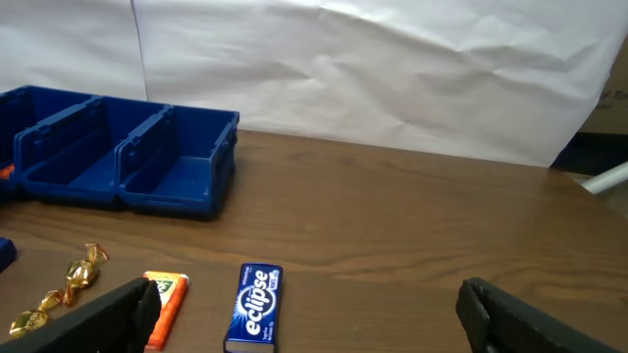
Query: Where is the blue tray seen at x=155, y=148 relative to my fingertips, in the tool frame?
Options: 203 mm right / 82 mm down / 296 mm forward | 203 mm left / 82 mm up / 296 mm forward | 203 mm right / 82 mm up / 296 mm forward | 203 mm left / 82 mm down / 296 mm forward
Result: 203 mm left / 82 mm down / 296 mm forward
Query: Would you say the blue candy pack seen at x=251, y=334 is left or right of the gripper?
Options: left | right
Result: left
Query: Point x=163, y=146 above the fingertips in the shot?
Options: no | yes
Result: yes
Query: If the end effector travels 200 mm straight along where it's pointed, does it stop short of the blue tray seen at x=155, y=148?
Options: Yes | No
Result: Yes
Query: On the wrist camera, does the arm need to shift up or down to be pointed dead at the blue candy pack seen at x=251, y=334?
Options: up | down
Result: down
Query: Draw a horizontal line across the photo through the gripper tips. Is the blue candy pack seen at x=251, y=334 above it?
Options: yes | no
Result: no
